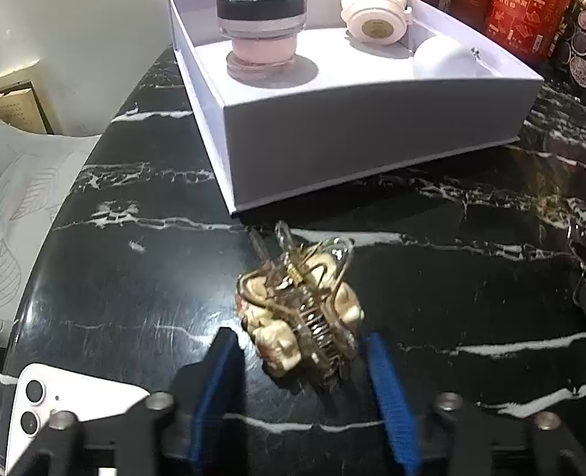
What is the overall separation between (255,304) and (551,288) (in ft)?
0.515

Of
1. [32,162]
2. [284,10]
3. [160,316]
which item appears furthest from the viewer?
[32,162]

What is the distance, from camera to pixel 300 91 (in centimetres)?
13.0

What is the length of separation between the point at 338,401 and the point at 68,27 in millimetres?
779

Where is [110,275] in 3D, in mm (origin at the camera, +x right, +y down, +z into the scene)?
(-87, 17, 147)

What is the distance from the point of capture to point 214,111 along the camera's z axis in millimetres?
140

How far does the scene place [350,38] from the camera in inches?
12.00

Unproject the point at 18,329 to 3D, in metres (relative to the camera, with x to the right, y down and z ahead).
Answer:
(-0.138, 0.045, 0.126)

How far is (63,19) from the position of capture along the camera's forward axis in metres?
0.473

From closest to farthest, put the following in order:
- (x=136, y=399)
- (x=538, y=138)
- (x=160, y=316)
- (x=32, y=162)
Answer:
1. (x=136, y=399)
2. (x=160, y=316)
3. (x=538, y=138)
4. (x=32, y=162)

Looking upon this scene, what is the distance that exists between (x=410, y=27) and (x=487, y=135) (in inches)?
6.39

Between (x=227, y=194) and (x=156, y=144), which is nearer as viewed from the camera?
(x=227, y=194)

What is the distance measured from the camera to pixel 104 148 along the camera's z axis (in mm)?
202

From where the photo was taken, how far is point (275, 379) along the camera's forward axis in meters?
0.123

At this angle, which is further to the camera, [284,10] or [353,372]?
[284,10]

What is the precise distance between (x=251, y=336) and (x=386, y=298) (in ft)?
0.205

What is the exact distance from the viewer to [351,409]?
117mm

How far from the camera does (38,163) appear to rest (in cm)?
59.1

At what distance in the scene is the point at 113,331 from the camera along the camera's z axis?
13.1 centimetres

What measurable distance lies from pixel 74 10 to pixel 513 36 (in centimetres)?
75.5

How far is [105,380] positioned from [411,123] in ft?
0.625

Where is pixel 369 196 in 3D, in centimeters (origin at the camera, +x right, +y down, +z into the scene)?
(4.1, -2.2, 18.0)

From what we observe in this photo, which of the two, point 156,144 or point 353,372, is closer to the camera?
point 353,372
